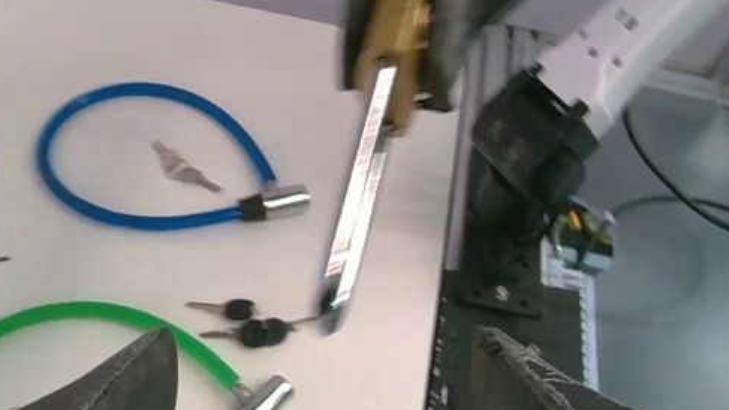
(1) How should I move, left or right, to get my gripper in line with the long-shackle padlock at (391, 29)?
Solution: Right, that's it.
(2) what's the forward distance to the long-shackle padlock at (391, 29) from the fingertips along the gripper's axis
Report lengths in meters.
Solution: About 0.035 meters along the axis.
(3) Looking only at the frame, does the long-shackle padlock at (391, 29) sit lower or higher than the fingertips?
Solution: The long-shackle padlock at (391, 29) is higher in the frame.
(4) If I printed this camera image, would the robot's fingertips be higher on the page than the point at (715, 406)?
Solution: Yes.
